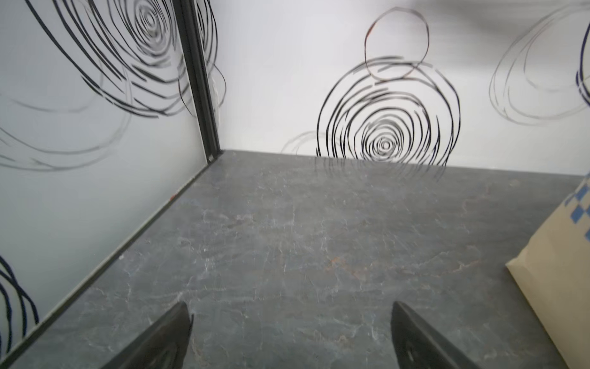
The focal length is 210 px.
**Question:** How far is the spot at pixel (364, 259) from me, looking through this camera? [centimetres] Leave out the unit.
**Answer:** 26.0

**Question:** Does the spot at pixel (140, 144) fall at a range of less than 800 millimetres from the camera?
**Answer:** yes

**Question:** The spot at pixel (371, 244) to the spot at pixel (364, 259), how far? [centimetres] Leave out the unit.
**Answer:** 2.9

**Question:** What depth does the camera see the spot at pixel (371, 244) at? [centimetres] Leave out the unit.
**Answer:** 28.0

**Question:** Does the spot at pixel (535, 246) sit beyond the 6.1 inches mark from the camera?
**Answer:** yes

